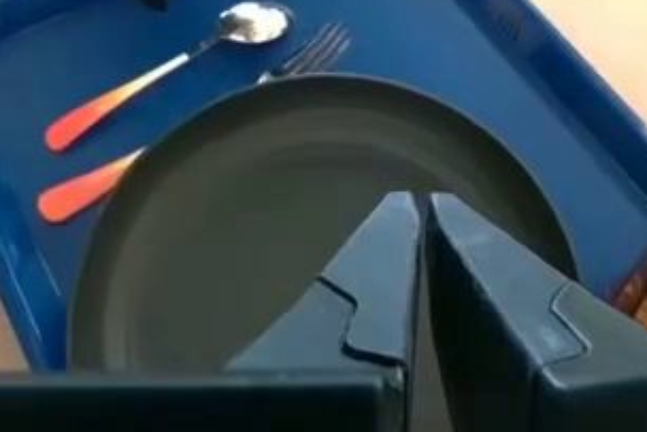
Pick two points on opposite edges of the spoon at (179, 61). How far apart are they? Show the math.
Real size ≈ 16.7 cm
Opposite edges: (47, 130), (284, 7)
Apparent size = √((284 − 47)² + (130 − 7)²) = 267 px
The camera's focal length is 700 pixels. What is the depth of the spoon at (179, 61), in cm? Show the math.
Depth = focal length × real size ÷ apparent size = 700 × 16.7 ÷ 267 = 43.8 cm
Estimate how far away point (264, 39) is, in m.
0.456
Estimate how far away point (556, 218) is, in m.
0.370
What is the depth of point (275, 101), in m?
0.393
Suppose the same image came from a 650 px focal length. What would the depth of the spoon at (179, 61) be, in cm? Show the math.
Depth = focal length × real size ÷ apparent size = 650 × 16.7 ÷ 267 = 40.7 cm
